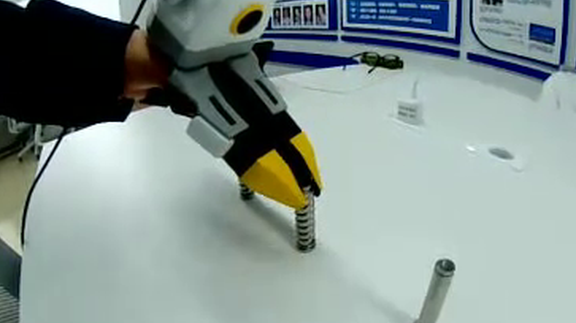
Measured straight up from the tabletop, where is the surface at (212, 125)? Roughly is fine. approx. 11 centimetres
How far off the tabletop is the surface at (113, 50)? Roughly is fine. approx. 17 centimetres
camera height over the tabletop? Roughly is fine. approx. 17 centimetres
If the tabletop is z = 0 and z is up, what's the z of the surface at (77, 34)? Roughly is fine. approx. 19 centimetres
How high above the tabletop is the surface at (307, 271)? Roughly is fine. approx. 0 centimetres
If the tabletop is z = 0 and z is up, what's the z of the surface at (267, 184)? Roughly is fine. approx. 7 centimetres
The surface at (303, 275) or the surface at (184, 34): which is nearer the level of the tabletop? the surface at (303, 275)
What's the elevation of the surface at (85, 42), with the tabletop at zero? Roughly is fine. approx. 18 centimetres
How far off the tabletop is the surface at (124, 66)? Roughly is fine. approx. 15 centimetres
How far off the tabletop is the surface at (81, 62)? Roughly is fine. approx. 17 centimetres
